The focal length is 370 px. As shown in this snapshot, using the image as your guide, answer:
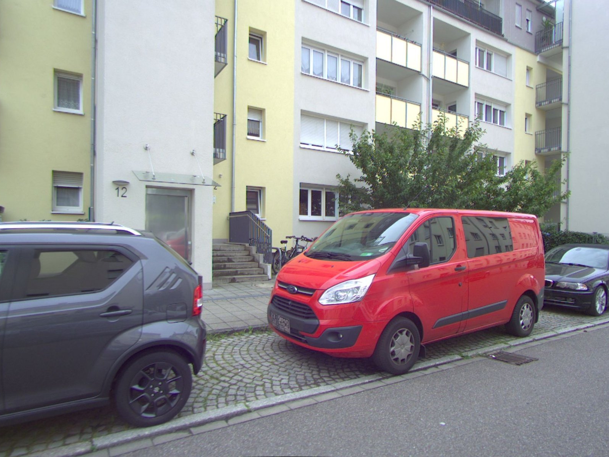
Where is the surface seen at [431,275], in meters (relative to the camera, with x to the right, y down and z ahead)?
(1.58, 0.57, 4.76)

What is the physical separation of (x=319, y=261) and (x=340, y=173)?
1151cm

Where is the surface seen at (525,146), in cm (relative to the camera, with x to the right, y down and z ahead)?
(1349, -485, 2353)

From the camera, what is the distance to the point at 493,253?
560 cm

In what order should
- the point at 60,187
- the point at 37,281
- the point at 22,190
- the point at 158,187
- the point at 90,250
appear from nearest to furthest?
the point at 90,250 < the point at 37,281 < the point at 158,187 < the point at 22,190 < the point at 60,187

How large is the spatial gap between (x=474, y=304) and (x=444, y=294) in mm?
797

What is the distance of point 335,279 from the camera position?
4289mm

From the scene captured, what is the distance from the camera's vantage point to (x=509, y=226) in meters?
5.99

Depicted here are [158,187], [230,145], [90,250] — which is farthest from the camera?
[230,145]

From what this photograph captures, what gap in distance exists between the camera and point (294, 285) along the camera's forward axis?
4596 millimetres

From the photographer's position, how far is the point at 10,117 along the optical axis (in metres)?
9.70

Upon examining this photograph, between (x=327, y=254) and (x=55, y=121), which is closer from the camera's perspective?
(x=327, y=254)

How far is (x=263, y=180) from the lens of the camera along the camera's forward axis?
1382 centimetres

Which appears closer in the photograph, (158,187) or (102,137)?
(102,137)

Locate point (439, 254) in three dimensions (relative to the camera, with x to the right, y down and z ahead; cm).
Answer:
(177, 33, 499)

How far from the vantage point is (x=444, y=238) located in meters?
5.25

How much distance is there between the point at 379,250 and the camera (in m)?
4.51

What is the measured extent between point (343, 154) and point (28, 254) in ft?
44.7

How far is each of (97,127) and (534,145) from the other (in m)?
24.8

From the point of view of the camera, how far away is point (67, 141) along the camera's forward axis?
10.4 m

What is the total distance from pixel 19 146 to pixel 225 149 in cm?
588

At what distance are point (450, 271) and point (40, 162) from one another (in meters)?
10.8
